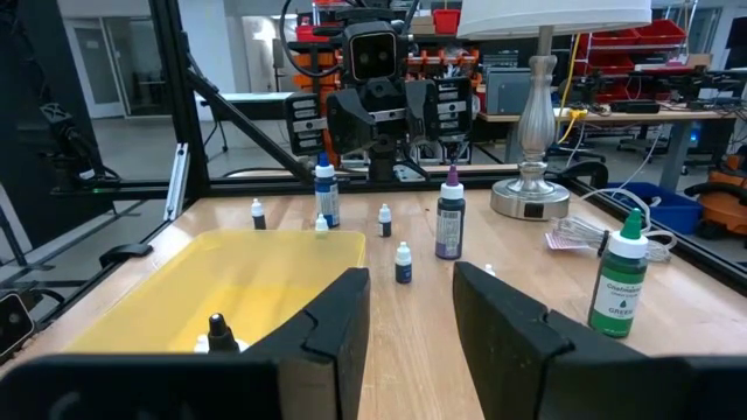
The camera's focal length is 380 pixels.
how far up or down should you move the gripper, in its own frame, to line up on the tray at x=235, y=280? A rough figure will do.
Down by 7 in.
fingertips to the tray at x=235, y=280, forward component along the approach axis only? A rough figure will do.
11 in.
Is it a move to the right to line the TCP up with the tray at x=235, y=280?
No.
